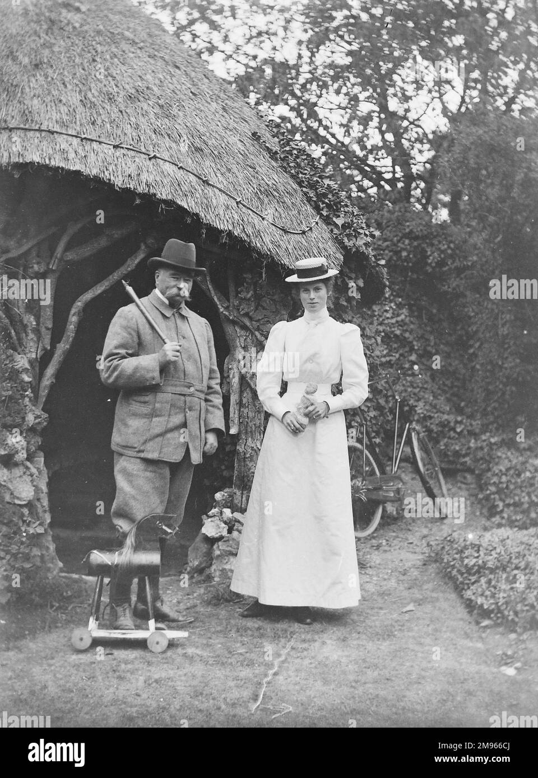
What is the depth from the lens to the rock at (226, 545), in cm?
525.8
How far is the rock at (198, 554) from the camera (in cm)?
529.3
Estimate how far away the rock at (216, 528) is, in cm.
533.2
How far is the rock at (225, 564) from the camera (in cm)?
516.8
